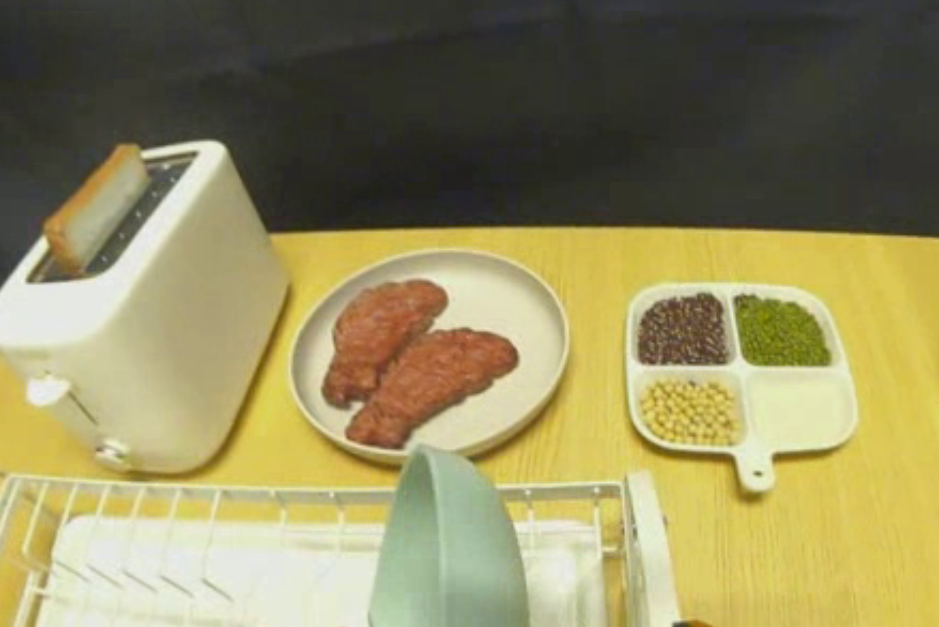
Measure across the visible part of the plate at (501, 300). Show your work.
Actual size ≈ 20.2 cm
Edges: (289, 367), (568, 343)
Size in pixels = √((568 − 289)² + (367 − 343)²) = 280 px
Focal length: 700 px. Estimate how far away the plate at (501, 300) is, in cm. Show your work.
Distance from the camera = focal length × actual size ÷ size in pixels = 700 × 20.2 ÷ 280 = 50.5 cm
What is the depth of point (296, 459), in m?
0.443
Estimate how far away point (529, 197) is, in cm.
66.7
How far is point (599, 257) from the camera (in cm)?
58.3
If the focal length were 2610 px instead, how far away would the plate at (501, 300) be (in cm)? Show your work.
Distance from the camera = focal length × actual size ÷ size in pixels = 2610 × 20.2 ÷ 280 = 188.3 cm
